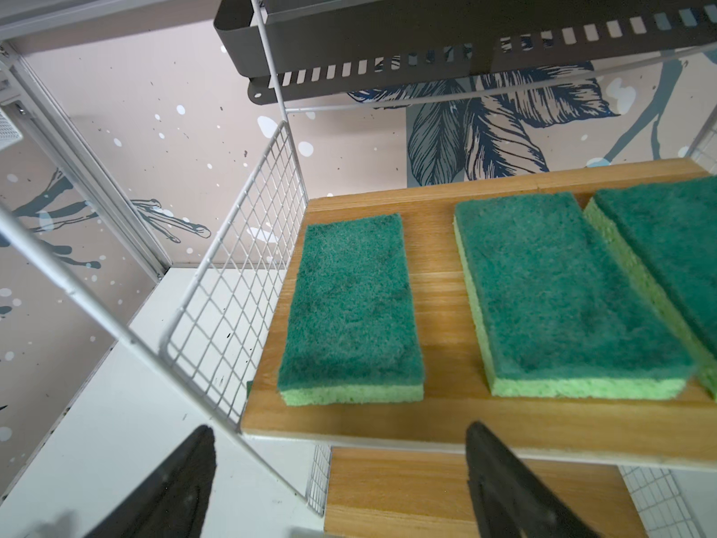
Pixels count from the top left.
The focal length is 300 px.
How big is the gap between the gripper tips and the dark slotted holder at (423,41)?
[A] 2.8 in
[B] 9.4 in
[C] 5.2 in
[B] 9.4 in
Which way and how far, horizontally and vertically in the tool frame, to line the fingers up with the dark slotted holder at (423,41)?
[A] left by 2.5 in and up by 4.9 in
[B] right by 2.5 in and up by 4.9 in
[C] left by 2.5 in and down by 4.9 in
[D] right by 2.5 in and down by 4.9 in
[B] right by 2.5 in and up by 4.9 in
